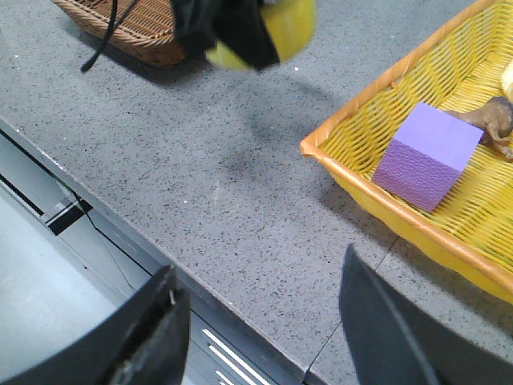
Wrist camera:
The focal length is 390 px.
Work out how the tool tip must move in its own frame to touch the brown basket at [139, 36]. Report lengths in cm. It's 13.2 cm to the left, 6.9 cm up and 36.8 cm forward.
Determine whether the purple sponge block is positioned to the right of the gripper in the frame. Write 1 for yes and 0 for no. 1
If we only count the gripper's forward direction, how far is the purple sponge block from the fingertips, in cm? About 20.9 cm along the axis.
